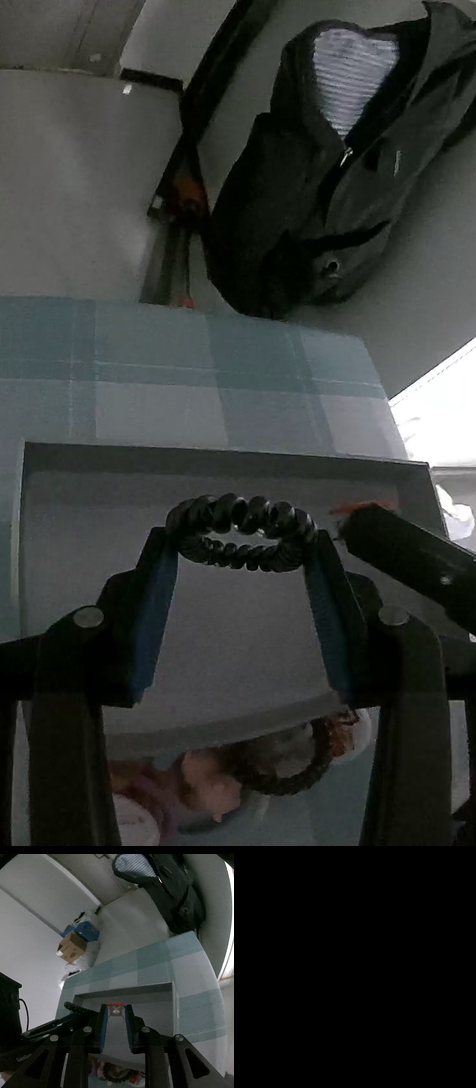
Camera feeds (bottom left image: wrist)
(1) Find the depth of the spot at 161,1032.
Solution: ~5.3 inches
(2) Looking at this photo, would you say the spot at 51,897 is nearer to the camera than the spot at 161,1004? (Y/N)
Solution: N
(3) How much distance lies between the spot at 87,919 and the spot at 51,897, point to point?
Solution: ~28.2 inches
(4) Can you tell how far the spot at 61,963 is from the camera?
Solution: ~45.5 inches
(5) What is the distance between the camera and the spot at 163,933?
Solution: ~32.1 inches
